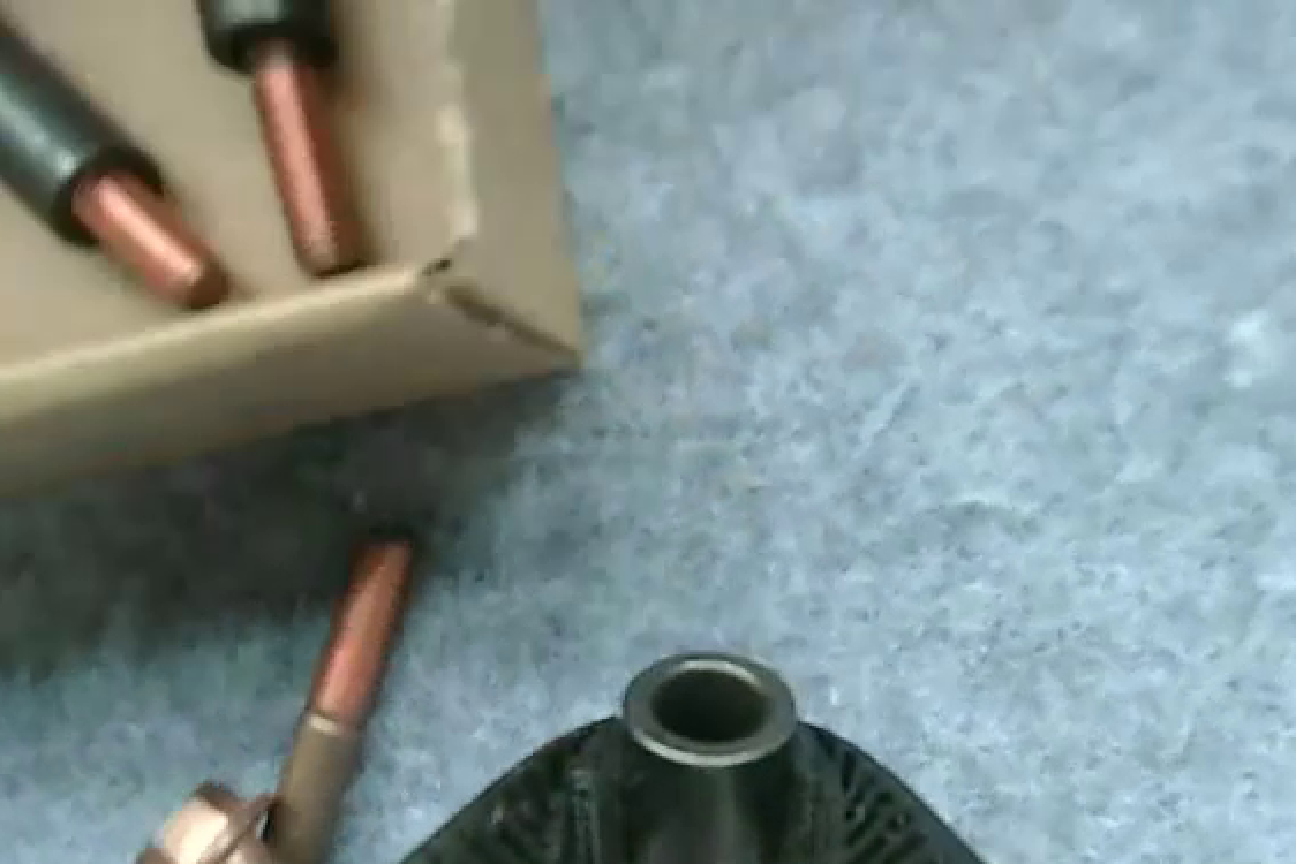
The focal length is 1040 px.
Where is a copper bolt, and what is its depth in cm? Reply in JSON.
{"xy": [132, 224], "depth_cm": 15.1}
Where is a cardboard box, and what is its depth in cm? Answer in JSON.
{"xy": [118, 379], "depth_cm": 11.1}
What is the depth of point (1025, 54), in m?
0.144
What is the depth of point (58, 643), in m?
0.172
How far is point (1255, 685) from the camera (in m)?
0.145
